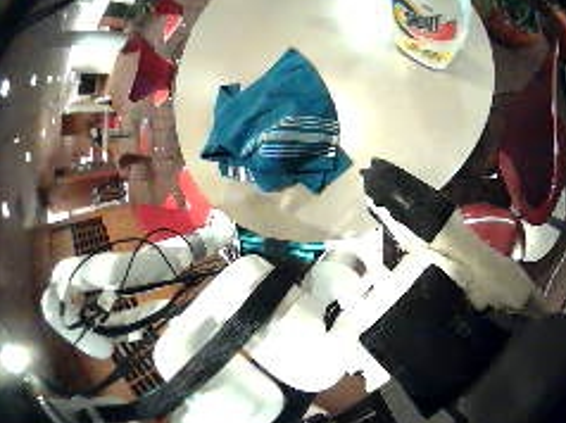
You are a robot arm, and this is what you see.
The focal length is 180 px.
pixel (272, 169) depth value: 0.307 m.
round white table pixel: (372, 98)
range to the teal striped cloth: 0.253 m.
